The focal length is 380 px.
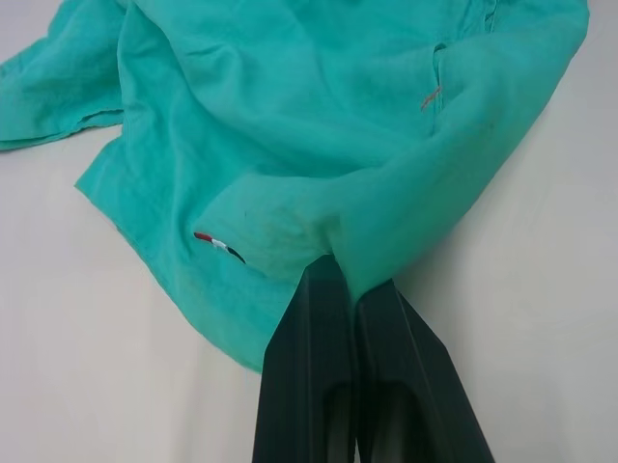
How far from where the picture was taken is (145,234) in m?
0.193

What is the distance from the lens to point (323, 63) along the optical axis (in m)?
0.191

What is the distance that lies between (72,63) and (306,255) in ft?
0.790

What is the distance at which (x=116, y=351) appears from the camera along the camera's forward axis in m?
0.190

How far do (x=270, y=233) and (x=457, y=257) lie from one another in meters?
0.090

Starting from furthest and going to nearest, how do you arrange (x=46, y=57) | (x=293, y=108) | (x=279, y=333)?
(x=46, y=57) > (x=293, y=108) > (x=279, y=333)

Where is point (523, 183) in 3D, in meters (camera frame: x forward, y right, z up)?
(0.164, 0.093, 0.022)

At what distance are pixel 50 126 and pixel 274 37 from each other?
0.182 m

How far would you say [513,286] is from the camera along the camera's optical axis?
15.2 cm

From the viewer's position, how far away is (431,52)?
0.552 feet

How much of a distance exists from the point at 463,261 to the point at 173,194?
142 mm

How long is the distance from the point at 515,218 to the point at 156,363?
0.174 meters

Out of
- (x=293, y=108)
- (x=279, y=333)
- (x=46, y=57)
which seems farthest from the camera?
(x=46, y=57)

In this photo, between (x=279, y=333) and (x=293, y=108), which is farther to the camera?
(x=293, y=108)

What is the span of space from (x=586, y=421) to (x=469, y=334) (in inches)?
1.77

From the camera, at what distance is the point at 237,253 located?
0.480 ft

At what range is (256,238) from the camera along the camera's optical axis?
0.121 meters

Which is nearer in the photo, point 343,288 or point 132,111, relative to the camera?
point 343,288

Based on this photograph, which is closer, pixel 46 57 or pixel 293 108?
pixel 293 108

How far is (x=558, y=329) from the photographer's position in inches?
5.58

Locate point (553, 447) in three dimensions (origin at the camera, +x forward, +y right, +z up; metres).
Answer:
(0.129, 0.084, -0.073)

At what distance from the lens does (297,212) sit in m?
0.094

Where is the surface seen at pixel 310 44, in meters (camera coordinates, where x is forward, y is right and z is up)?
(0.194, 0.001, 0.097)
